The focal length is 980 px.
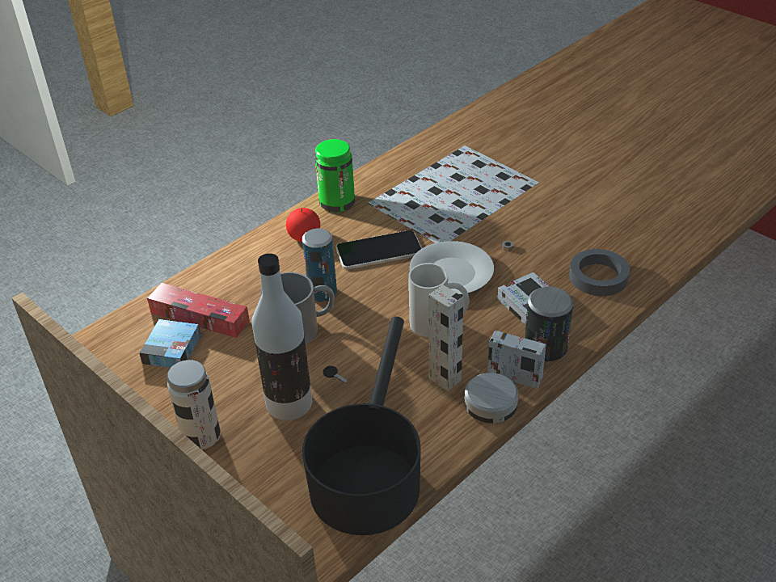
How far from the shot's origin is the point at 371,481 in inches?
57.66

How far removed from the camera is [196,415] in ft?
4.82

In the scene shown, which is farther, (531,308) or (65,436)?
(65,436)

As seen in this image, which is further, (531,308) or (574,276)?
(574,276)

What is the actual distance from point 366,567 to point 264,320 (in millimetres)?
850

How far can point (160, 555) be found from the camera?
1.77 metres

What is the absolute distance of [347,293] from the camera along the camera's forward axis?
70.78 inches

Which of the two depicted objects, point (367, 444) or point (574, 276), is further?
point (574, 276)

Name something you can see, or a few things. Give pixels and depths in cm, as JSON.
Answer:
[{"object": "key", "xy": [333, 373], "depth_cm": 163.8}]

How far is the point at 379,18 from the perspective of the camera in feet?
13.31

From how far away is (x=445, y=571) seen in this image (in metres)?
2.07

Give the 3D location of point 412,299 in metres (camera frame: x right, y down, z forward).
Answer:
(0.042, 0.014, 1.664)

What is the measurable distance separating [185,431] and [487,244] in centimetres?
70.9

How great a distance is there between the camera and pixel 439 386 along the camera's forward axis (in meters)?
1.61

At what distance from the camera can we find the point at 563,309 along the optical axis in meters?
1.58

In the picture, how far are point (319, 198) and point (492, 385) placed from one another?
0.62m

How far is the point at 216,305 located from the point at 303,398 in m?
0.28

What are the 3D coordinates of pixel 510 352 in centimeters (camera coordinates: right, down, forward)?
(19.7, 10.0, 157.4)
